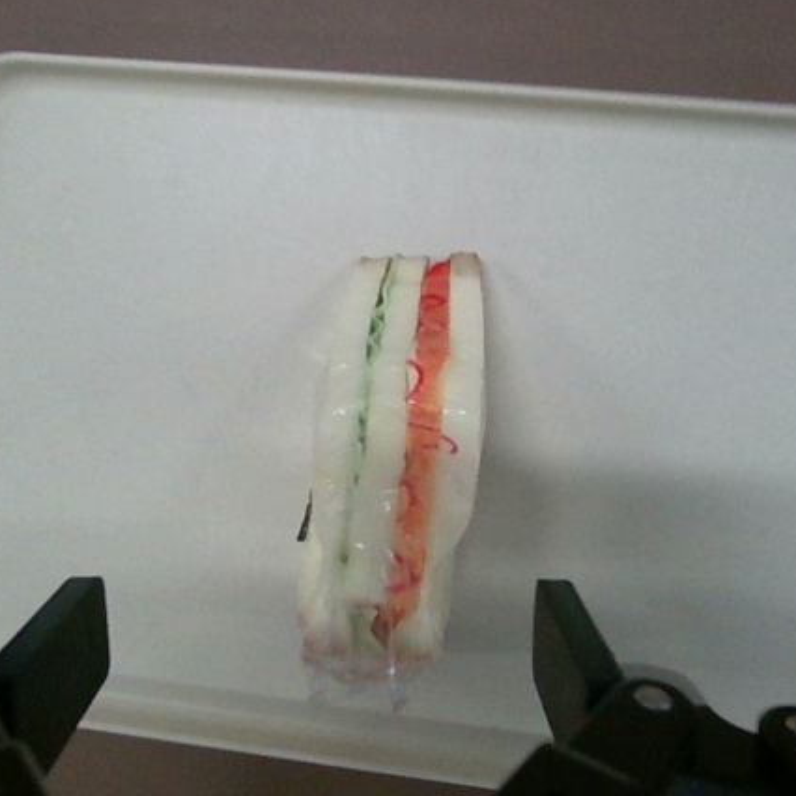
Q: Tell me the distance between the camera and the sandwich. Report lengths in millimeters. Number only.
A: 213
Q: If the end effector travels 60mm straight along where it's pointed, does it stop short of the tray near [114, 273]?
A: Yes.
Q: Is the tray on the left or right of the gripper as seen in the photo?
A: left
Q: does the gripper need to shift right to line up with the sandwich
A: Yes.
